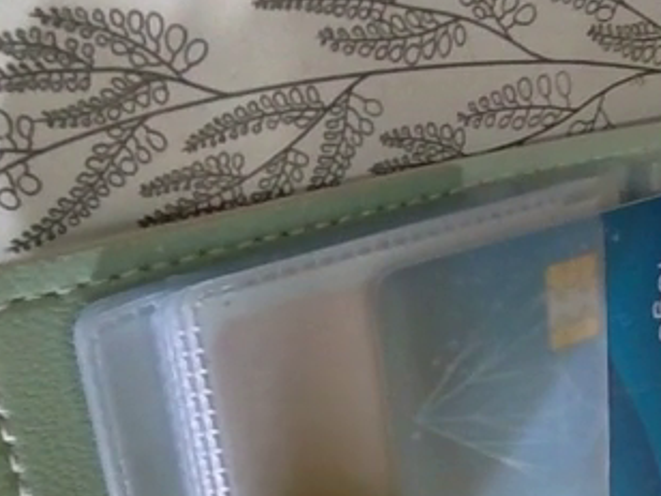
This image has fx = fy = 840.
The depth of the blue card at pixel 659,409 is 5 in.
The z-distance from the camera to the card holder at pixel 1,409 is 3 in.
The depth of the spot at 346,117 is 4 in.
